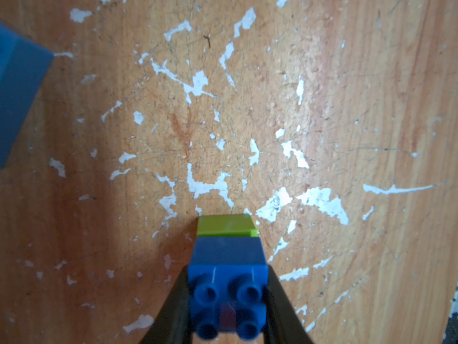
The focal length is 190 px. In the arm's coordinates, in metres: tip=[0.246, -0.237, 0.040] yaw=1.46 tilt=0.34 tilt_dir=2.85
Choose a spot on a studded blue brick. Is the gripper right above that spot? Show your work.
Studded blue brick: pixel (227, 268)
Going straight down, the gripper lands at: (227, 275)
Error right in the image: about -0.001 m
Error up in the image: about 0.016 m
Image right, in the arm's axes = (cos(yaw), sin(yaw)) = (cos(1.46), sin(1.46)) = (0.111, 0.994)
Image up, in the arm's axes = (-sin(yaw), cos(yaw)) = (-0.994, 0.111)
Move = error right * image right + error up * image up = -0.001 * (0.111, 0.994) + 0.016 * (-0.994, 0.111) = (-0.016, 0.001) m
Goal = tip + move = (0.246, -0.237) + (-0.016, 0.001) = (0.230, -0.236) m
Length of the move = sqrt((-0.016)^2 + 0.001^2) = 0.016 m
Lined up (within 0.02 m)? 0.016 < 0.02, so yes
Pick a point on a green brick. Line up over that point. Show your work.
Green brick: pixel (219, 230)
Going straight down, the gripper lands at: (227, 275)
Error right in the image: about -0.003 m
Error up in the image: about 0.020 m
Image right, in the arm's axes = (cos(yaw), sin(yaw)) = (cos(1.46), sin(1.46)) = (0.111, 0.994)
Image up, in the arm's axes = (-sin(yaw), cos(yaw)) = (-0.994, 0.111)
Move = error right * image right + error up * image up = -0.003 * (0.111, 0.994) + 0.020 * (-0.994, 0.111) = (-0.020, -0.001) m
Goal = tip + move = (0.246, -0.237) + (-0.020, -0.001) = (0.226, -0.238) m
Length of the move = sqrt((-0.020)^2 + (-0.001)^2) = 0.02002 m
Lined up before the move (within 0.02 m)? 0.02002 >= 0.02, so no
